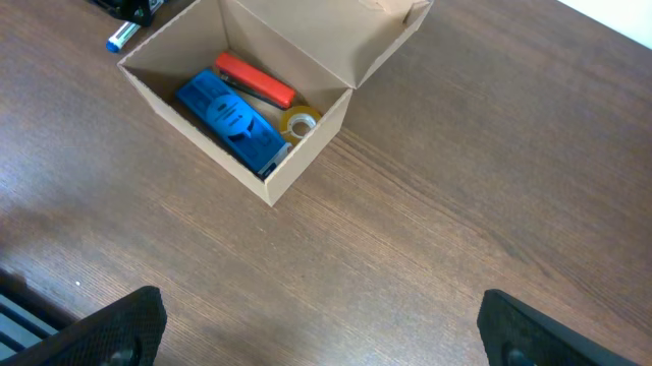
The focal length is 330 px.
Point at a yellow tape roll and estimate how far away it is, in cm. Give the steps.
Location: (300, 118)
Edges: (283, 136), (311, 108)
Size in the image = sqrt((311 - 283)**2 + (136 - 108)**2) = 40 px
Physical size ~ 5.0 cm
Depth = focal length * physical size / size in the image = 330 * 5.0 / 40 = 41.2 cm
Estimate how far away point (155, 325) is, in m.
0.09
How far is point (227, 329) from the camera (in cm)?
35.7
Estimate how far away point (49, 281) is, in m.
0.35
